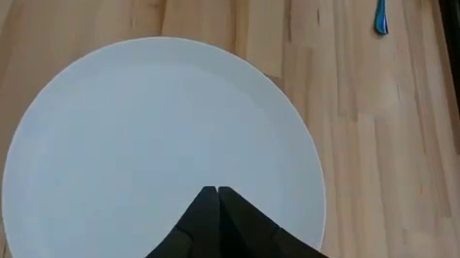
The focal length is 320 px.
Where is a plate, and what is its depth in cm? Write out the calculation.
Position in the image: (160, 120)
Endpoints: (5, 162), (310, 136)
Size in pixels = √((310 - 5)² + (162 - 136)²) = 306 px
True size ≈ 25.8 cm
Depth = focal length × true size / size in pixels = 320 × 25.8 / 306 = 27.0 cm
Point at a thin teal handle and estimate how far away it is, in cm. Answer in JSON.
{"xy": [381, 27], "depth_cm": 40.5}
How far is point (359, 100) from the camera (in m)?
0.362
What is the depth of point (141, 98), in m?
0.285
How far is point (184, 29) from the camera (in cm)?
32.7
